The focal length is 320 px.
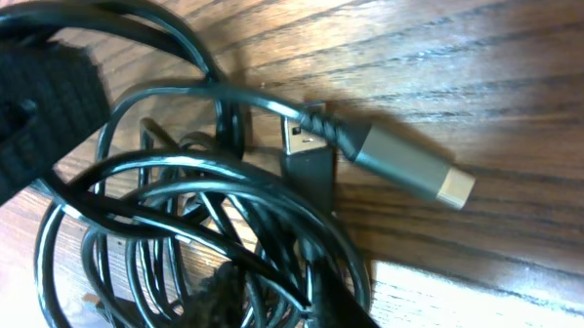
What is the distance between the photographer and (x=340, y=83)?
8.7cm

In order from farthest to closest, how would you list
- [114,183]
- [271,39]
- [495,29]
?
[114,183] → [271,39] → [495,29]

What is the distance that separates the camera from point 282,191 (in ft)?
0.285

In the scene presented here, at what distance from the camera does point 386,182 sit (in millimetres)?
89

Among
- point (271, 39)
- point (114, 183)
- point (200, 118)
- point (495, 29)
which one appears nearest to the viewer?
point (495, 29)

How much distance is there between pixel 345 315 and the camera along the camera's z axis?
0.209ft

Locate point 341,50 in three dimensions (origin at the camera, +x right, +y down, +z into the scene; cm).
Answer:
(1.3, -3.0, 8.3)

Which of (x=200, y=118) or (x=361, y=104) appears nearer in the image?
(x=361, y=104)

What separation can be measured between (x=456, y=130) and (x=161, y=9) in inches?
3.22

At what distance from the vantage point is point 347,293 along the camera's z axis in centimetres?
7.3

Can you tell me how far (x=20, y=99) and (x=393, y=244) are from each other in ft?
0.319

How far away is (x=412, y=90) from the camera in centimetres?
7.8

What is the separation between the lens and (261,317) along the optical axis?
4.08 inches

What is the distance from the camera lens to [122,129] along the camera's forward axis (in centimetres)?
14.8

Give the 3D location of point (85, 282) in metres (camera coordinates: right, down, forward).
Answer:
(-0.171, 0.098, 0.255)

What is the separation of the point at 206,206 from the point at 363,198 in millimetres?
47

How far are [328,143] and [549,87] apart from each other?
0.051 metres

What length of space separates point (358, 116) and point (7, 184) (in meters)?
0.082

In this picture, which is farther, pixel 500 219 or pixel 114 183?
pixel 114 183

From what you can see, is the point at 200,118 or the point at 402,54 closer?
the point at 402,54

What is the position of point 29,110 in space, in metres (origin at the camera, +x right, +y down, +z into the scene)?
(-0.053, -0.011, 0.062)

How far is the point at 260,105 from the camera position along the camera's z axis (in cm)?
9.3
